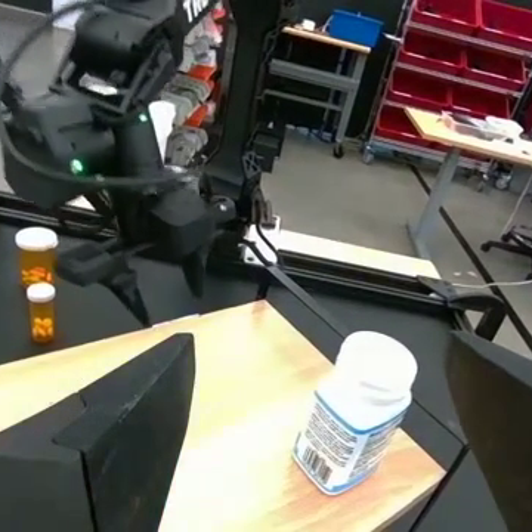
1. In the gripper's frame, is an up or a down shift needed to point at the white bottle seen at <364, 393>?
Shift down.
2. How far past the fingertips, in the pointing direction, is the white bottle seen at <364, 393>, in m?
Still 0.102 m.
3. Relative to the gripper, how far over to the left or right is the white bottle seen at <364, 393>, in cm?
My estimate is 3.4 cm to the right.
